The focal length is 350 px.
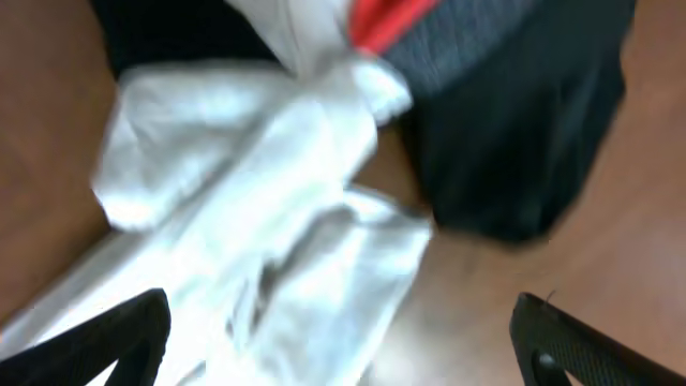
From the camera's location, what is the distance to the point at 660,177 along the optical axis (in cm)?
30.6

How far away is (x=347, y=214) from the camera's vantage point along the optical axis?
0.244 m

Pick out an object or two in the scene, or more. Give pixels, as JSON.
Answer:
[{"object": "white cloth", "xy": [268, 193]}]

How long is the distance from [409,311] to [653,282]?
9.44 inches

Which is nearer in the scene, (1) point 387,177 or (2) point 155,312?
(2) point 155,312

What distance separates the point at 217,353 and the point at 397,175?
0.175 meters

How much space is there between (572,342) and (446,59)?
14.2cm

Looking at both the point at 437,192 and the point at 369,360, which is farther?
the point at 369,360

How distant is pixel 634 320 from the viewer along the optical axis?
0.318 metres

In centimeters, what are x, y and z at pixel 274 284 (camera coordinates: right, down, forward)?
(-4.4, 6.4, 23.8)

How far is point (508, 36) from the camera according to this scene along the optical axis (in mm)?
174

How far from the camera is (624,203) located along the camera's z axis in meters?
0.301

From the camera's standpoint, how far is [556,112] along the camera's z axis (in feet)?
0.653

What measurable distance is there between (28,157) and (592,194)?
1.353ft

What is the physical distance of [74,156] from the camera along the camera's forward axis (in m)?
0.213

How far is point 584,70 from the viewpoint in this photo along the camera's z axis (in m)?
0.197

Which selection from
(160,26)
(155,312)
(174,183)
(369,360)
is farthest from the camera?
(369,360)

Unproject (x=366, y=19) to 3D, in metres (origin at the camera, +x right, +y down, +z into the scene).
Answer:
(0.012, -0.081, 0.164)
